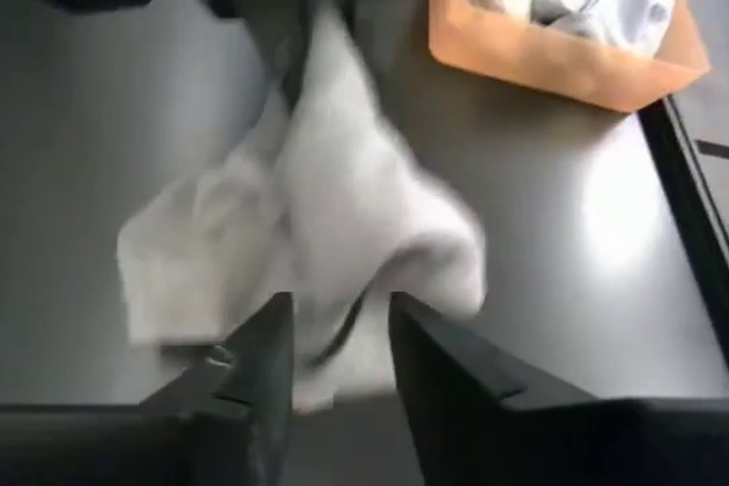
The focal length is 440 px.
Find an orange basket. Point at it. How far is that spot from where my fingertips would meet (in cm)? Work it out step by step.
Where the fingertips would meet: pixel (352, 314), depth ≈ 10.9 cm
Orange basket: pixel (488, 42), depth ≈ 39.3 cm
Forward = object depth - fingertip depth = 39.3 - 10.9 = 28.4 cm
Right of the fingertips ≈ 15.1 cm
Down from the fingertips ≈ -19.6 cm
Distance = sqrt(forward^2 + right^2 + down^2) = sqrt(28.4^2 + 15.1^2 + (-19.6)^2) = 37.7 cm
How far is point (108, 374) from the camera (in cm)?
25.7
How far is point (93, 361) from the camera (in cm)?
25.8
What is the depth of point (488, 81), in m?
0.43
